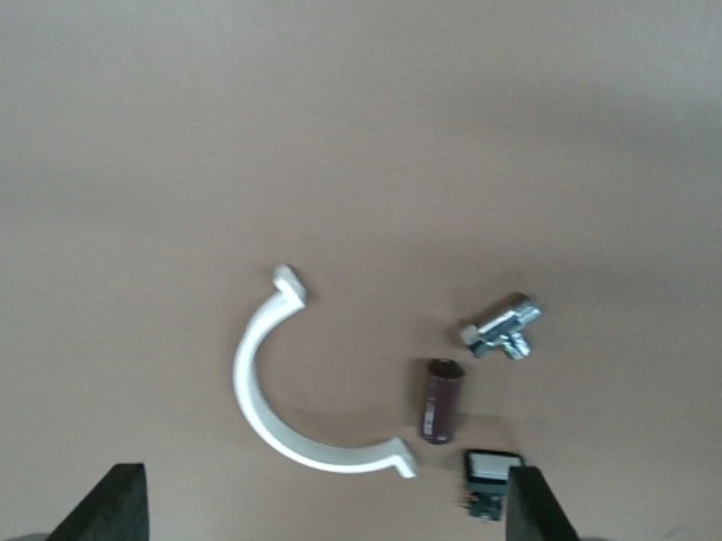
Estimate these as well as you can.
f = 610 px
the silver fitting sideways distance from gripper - 108 mm to the right
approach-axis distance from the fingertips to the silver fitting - 286 mm
